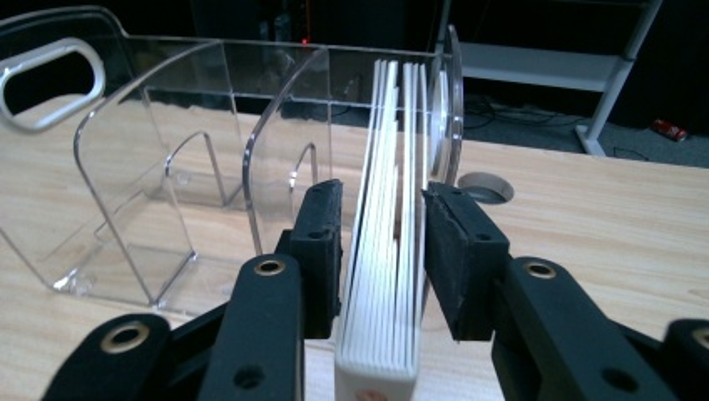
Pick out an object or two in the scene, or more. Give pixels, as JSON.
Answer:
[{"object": "white book", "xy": [387, 251]}]

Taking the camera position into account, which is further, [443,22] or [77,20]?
[443,22]

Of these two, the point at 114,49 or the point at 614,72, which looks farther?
the point at 614,72

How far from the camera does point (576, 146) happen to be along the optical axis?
1.646m

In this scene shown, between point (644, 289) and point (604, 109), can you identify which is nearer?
point (644, 289)

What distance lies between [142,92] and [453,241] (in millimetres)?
186

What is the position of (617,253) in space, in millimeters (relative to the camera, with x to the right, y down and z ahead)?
(197, 40, 270)

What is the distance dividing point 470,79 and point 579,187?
5.603 ft

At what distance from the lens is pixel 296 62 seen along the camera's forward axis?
25.5 cm

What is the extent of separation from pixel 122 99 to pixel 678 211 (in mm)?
417

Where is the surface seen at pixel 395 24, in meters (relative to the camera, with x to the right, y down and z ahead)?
(0.184, -0.783, 1.609)

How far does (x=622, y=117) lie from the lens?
1.851 m

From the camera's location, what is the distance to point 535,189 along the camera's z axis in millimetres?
331

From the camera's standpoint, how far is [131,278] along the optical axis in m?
0.248

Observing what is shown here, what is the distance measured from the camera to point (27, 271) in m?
0.253

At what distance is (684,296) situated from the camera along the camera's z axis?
0.240 metres

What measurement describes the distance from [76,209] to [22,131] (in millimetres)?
62

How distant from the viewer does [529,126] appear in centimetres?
179.1
